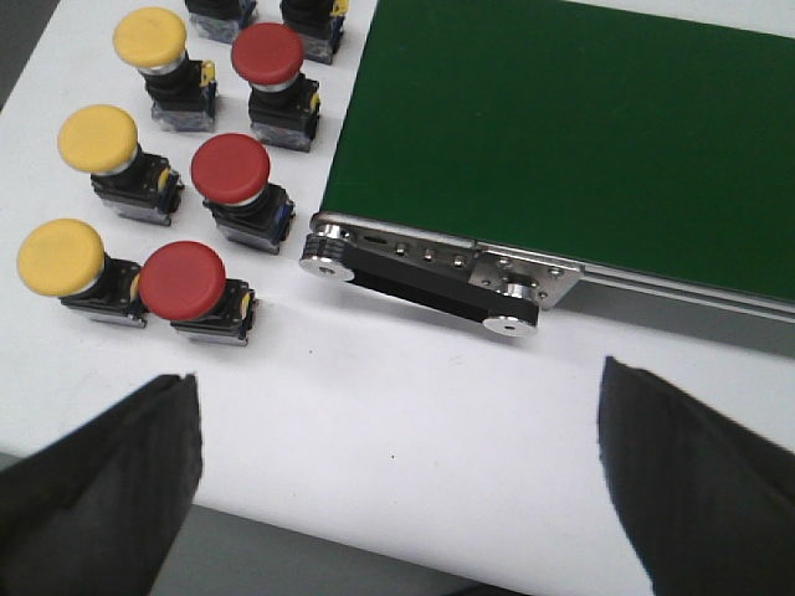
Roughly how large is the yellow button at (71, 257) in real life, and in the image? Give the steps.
Physical span ≈ 3.8 cm
Endpoints: (18, 257), (103, 257)
Apparent span = 103 - 18 = 85 px
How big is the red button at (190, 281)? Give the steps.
Physical span ≈ 3.8 cm
Endpoints: (139, 281), (225, 281)
Apparent span = 225 - 139 = 86 px
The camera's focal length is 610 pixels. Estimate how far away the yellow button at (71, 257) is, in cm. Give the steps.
Depth = focal length × physical span / apparent span = 610 × 3.8 / 85 = 27.3 cm
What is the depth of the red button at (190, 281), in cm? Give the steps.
Depth = focal length × physical span / apparent span = 610 × 3.8 / 86 = 27.0 cm
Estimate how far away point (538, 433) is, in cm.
32.4
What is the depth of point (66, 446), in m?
0.078
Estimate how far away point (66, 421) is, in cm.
32.7
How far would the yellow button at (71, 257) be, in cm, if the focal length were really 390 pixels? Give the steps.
Depth = focal length × physical span / apparent span = 390 × 3.8 / 85 = 17.4 cm
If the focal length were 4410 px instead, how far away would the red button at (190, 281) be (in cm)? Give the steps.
Depth = focal length × physical span / apparent span = 4410 × 3.8 / 86 = 194.9 cm
